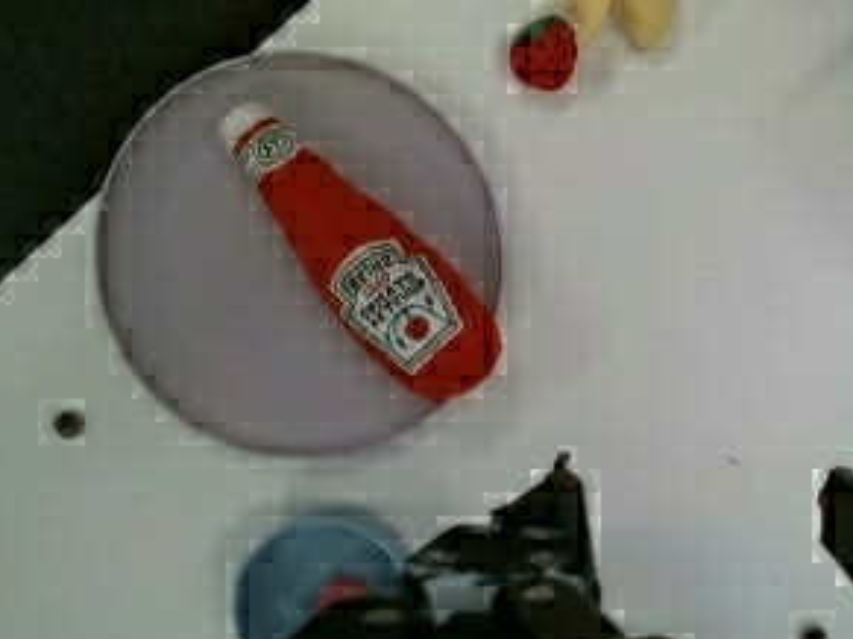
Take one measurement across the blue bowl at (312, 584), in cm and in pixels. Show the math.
Actual size ≈ 10.7 cm
Edge pixels: (235, 610), (395, 530)
Size in pixels = √((395 − 235)² + (610 − 530)²) = 179 px
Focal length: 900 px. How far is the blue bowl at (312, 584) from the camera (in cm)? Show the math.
Depth = focal length × actual size / size in pixels = 900 × 10.7 / 179 = 53.8 cm
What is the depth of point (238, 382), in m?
0.565
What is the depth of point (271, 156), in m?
0.527
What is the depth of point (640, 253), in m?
0.571
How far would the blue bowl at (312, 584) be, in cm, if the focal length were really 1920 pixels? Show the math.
Depth = focal length × actual size / size in pixels = 1920 × 10.7 / 179 = 114.8 cm
